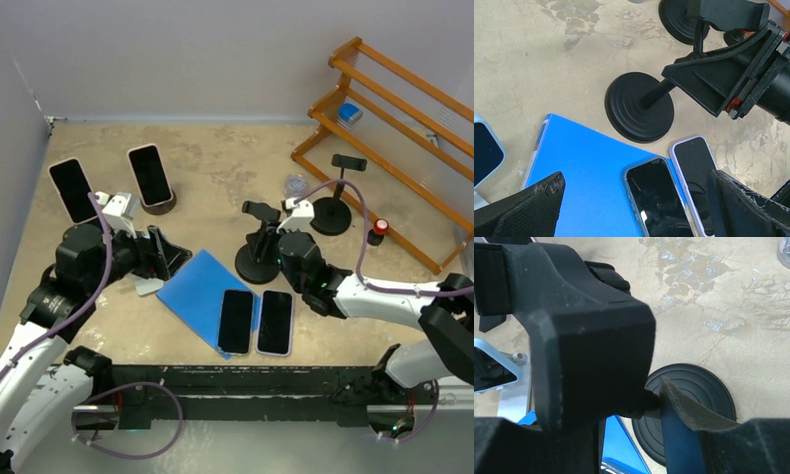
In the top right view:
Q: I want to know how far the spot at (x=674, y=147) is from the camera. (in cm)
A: 41.2 cm
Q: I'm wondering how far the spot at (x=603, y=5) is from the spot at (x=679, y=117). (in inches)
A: 8.8 in
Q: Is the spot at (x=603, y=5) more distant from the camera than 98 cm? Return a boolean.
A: False
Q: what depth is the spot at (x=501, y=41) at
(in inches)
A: 14.5 in
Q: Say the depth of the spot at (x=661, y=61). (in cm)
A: 47.6 cm
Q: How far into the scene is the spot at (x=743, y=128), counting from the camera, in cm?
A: 51.2 cm
